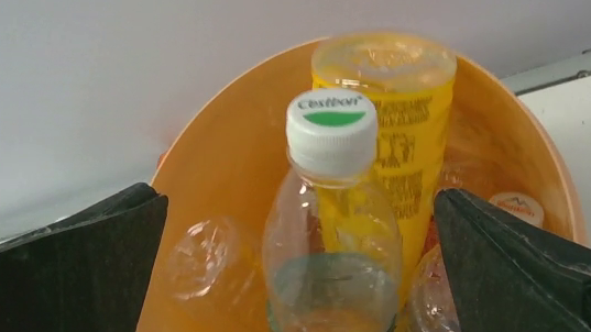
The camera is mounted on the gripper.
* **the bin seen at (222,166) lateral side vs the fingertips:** left
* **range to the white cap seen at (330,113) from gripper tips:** 38mm
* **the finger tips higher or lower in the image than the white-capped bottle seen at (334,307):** higher
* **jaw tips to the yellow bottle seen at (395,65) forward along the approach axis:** 79mm
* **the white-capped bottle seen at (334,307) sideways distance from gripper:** right 15mm
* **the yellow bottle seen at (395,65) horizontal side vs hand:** right
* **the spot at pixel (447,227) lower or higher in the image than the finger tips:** lower
